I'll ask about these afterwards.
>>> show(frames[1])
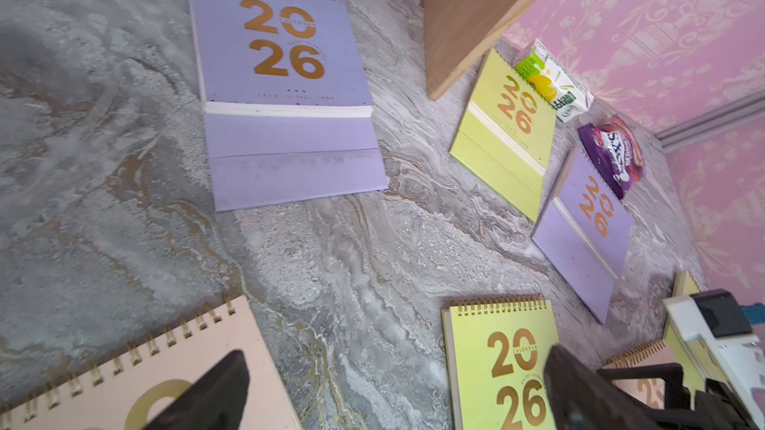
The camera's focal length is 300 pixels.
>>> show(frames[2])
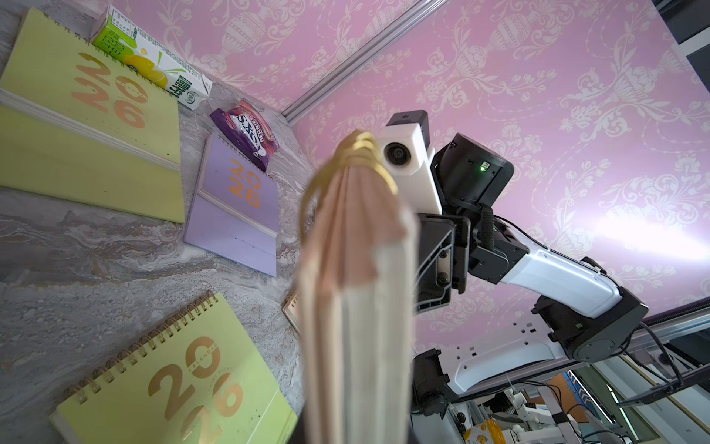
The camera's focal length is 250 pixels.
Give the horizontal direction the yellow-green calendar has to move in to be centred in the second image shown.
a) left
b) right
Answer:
b)
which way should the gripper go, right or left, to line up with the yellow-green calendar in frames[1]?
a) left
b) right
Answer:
b)
